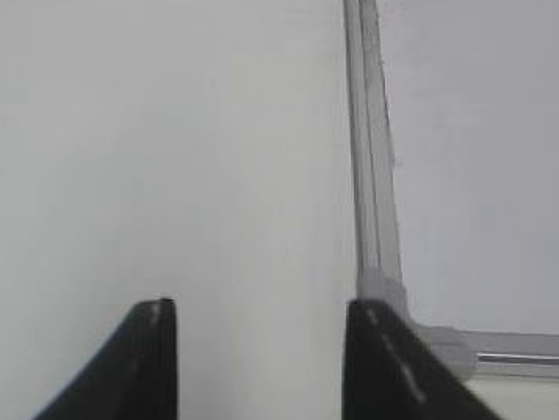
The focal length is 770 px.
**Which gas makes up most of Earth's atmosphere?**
Nitrogen

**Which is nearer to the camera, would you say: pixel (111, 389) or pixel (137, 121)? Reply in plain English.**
Of pixel (111, 389) and pixel (137, 121), the lower depth value goes to pixel (111, 389).

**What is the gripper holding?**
The gripper isn't holding anything.

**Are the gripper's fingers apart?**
Yes, there is a gap between the two fingers.

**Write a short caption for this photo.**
Two dark gripper fingers in front of a plain pale surface with a grey frame and a rounded corner piece.

